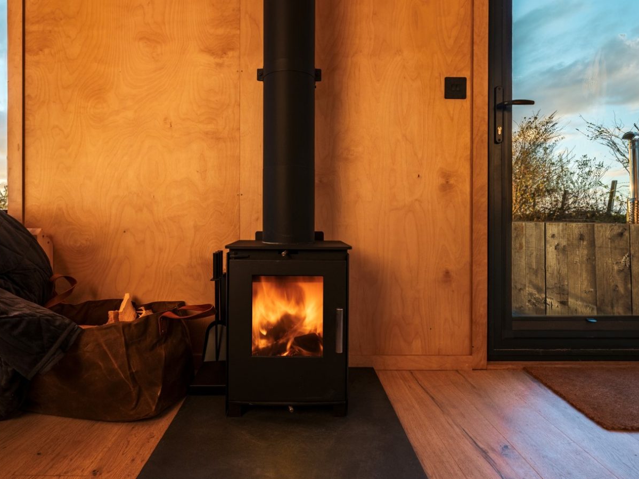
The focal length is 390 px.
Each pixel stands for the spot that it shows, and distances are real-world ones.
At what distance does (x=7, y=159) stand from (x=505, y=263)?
241cm

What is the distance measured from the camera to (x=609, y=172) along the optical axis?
2.09m

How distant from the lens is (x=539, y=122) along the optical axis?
202 cm

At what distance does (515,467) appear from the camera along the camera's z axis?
3.60 ft

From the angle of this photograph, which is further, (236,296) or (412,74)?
(412,74)

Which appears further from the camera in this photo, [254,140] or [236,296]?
[254,140]

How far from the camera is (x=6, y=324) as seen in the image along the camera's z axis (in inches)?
42.5

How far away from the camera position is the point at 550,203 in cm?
203

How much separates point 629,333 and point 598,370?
1.07 feet

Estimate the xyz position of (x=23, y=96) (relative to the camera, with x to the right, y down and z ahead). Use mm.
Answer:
(-1355, -654, 1681)

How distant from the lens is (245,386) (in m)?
1.30

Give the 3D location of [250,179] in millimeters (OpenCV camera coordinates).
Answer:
(-320, -276, 1762)

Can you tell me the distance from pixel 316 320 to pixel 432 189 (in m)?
0.89

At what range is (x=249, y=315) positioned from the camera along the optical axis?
51.1 inches

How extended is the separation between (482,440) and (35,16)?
8.08ft

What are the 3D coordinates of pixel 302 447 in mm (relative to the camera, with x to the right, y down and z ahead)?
(-52, 612, 1139)

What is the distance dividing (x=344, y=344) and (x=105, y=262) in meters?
1.17

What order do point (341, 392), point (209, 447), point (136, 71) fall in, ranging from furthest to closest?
point (136, 71), point (341, 392), point (209, 447)

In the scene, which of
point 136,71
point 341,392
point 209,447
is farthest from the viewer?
point 136,71

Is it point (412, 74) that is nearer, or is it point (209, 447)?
point (209, 447)

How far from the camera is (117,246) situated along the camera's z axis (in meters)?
1.73

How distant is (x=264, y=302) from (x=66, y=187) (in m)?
1.15

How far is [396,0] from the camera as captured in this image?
1.82 m
